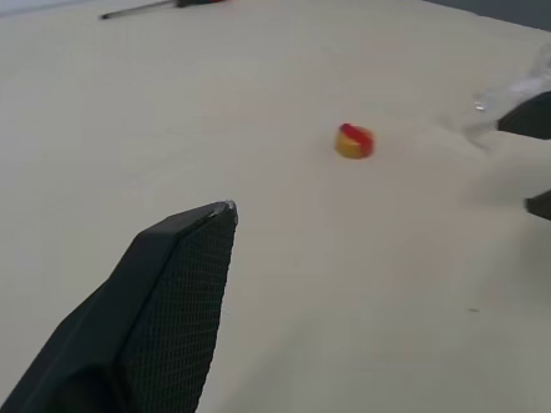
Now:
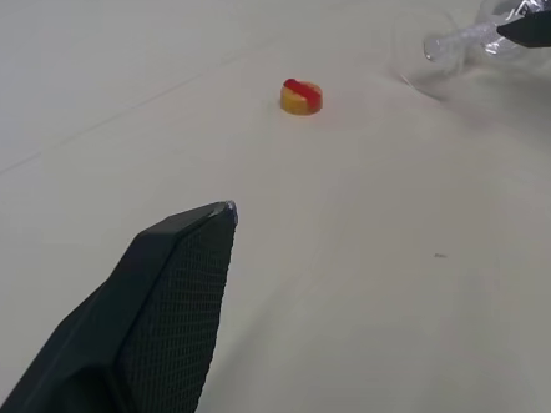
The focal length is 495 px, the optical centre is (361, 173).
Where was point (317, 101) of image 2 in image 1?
[369, 147]
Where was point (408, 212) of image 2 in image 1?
[448, 266]
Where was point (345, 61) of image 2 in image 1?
[401, 107]
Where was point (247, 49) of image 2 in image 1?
[308, 90]
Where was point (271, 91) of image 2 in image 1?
[325, 134]
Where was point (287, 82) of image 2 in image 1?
[342, 127]
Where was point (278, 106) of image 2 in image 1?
[331, 149]
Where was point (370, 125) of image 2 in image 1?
[419, 173]
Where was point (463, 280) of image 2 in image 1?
[496, 340]
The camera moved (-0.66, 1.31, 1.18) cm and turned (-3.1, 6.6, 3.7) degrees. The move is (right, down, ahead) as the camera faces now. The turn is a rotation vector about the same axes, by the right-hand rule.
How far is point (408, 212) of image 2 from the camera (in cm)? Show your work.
In image 1: (448, 266)
Lens distortion: small
With the camera's turn undone = (448, 266) rotated by (3.1, -6.6, -3.7) degrees = (394, 234)
Parallax in y = 234 − 212 = 22 px
Pixels from centre = 234 − 173 = 61 px
Depth = (focal length × move down − pixels from centre × move ahead) ÷ parallax = (495 × 1.31 − 61 × 1.18) ÷ 22 = (648.45 − 71.98) ÷ 22 = 576.47 ÷ 22 = 26.2 cm
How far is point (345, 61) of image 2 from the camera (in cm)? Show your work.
In image 1: (401, 107)
Lens distortion: small
With the camera's turn undone = (401, 107) rotated by (3.1, -6.6, -3.7) degrees = (339, 79)
Parallax in y = 79 − 61 = 18 px
Pixels from centre = 79 − 173 = -94 px
Depth = (focal length × move down − pixels from centre × move ahead) ÷ parallax = (495 × 1.31 − (-94) × 1.18) ÷ 18 = (648.45 − (-110.92)) ÷ 18 = 759.37 ÷ 18 = 42.2 cm
